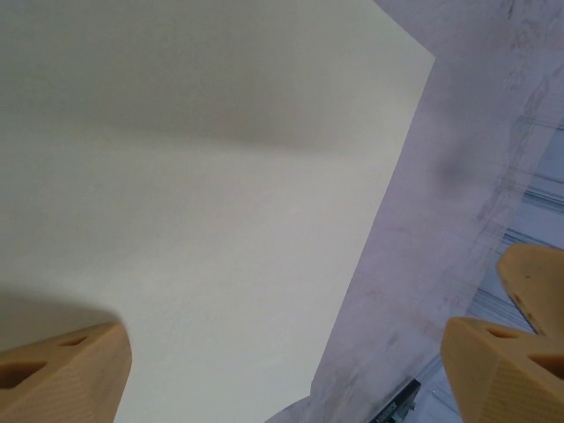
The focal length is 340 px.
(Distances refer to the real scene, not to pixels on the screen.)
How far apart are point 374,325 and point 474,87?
171mm

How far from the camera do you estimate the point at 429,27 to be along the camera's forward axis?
142 millimetres

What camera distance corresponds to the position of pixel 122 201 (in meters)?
0.08

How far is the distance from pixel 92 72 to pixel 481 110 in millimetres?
239

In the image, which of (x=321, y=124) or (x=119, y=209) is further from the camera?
(x=321, y=124)

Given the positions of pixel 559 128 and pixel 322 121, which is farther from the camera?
pixel 559 128

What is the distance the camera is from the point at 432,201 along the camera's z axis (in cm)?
22.9

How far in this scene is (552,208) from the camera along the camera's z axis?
51.1 centimetres

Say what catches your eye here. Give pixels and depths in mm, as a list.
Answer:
- sheet (195, 220): 97 mm

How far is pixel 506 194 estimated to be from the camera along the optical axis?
1.330 ft

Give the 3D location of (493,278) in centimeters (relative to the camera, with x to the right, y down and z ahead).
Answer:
(36.3, 11.6, 57.6)

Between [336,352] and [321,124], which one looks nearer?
[321,124]

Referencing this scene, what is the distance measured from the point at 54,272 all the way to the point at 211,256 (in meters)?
0.04

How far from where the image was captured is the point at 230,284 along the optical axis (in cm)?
11.8

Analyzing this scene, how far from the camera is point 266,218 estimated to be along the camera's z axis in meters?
0.12

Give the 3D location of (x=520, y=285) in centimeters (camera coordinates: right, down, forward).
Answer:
(12.8, 4.0, 18.0)

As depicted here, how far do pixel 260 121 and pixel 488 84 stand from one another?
191 millimetres

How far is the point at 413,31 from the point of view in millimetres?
135
